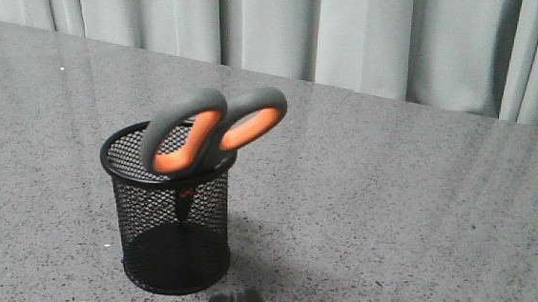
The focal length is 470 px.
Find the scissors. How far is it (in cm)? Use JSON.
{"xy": [215, 136], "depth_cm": 24.8}
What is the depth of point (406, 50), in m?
0.627
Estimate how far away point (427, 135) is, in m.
0.543
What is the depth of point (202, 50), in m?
0.745
